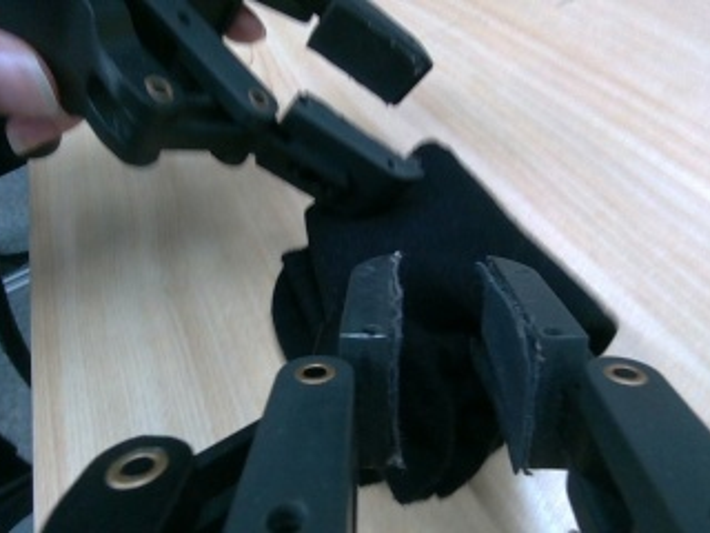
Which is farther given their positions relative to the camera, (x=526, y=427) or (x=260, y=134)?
(x=260, y=134)

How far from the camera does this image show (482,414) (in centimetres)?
9.7

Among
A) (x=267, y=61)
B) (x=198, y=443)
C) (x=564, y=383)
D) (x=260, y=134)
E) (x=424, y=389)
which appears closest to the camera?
(x=564, y=383)

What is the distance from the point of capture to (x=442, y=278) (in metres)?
0.107

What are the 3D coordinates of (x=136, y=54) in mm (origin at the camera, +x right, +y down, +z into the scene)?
(-45, -44, 105)

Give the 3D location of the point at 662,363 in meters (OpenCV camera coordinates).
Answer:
(0.087, 0.027, 0.129)

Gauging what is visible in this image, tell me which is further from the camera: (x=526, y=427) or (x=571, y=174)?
(x=571, y=174)

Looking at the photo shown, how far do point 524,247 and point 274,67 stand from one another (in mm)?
211

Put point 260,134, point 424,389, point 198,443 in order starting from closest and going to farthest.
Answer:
point 424,389, point 260,134, point 198,443

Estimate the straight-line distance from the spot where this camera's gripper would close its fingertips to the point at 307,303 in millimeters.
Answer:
59

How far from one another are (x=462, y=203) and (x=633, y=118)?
111 millimetres

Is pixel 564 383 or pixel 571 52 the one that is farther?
pixel 571 52

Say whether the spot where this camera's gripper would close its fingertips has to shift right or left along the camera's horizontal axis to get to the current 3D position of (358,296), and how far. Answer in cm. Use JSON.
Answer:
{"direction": "left", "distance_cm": 1.8}

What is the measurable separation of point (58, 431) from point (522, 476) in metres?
0.142

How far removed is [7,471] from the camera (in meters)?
0.357

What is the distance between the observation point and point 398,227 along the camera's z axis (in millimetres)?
124

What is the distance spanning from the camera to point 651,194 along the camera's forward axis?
0.165 meters

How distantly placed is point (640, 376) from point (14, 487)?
41.3 centimetres

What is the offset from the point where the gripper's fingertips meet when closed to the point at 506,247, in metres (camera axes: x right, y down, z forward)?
(0.019, -0.011, 0.008)

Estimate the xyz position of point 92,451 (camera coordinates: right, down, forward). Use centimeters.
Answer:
(-7.9, 5.6, 15.3)

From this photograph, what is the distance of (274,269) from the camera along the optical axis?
183mm

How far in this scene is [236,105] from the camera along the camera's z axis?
11.4 centimetres

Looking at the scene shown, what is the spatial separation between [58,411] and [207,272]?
0.214ft

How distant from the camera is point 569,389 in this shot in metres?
0.068

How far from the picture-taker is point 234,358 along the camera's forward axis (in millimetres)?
163

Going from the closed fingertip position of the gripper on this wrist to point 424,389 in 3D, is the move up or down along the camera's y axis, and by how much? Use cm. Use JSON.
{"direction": "down", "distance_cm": 1.8}

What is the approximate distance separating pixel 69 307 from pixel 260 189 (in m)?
0.086
